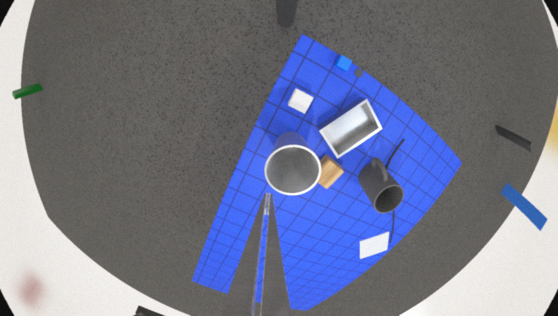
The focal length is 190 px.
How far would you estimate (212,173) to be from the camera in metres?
1.277

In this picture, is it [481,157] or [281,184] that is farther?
[481,157]

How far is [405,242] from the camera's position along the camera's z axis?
5.223ft

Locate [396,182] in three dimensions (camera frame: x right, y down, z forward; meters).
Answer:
(0.235, 0.049, 0.331)

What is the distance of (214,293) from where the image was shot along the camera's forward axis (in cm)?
209.6

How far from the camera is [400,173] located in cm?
42.5

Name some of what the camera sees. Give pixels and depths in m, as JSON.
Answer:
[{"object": "cup", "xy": [292, 165], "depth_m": 0.387}, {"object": "mug", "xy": [378, 184], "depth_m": 0.345}, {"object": "tray", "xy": [349, 126], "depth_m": 0.378}, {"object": "coin", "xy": [358, 72], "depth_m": 0.332}, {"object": "block", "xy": [300, 101], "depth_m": 0.330}]

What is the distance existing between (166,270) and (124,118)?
1.986 m

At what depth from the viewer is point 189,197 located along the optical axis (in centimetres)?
137.3

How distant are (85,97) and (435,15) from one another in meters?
2.871

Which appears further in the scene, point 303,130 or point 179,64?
point 179,64

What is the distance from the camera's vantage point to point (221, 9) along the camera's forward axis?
0.838 meters

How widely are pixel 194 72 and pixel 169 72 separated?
185mm

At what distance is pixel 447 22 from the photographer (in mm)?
741

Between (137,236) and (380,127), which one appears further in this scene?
(137,236)

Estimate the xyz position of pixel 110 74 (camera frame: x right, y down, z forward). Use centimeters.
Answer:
(-128.1, -63.9, 95.9)

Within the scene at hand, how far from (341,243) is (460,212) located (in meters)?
2.157

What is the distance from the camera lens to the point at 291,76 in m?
0.344
